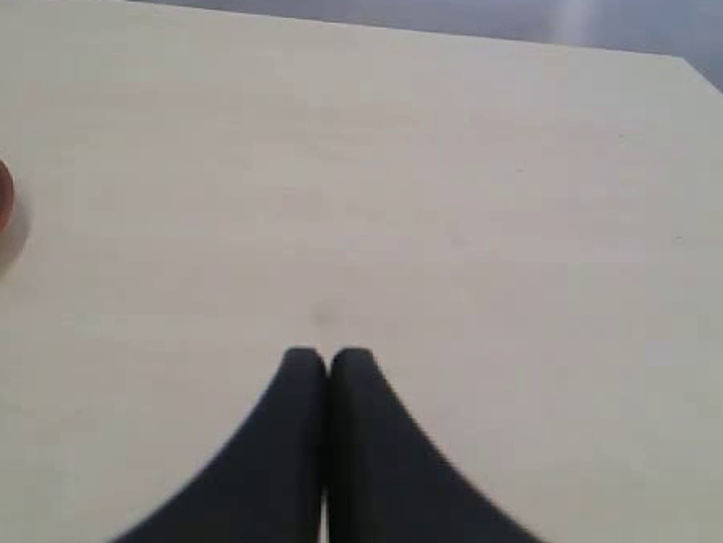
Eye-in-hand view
| proximity winner point 386,349 vs point 574,282 | Point 386,349 |
| estimated depth of point 182,312 | 0.368 meters |
| point 198,195 z-depth | 0.440 meters |
| foreground pick, point 203,216 vs point 256,350 | Point 256,350 |
| depth at point 341,313 | 0.388 meters |
| point 386,349 distance from point 198,195 | 0.145 meters |
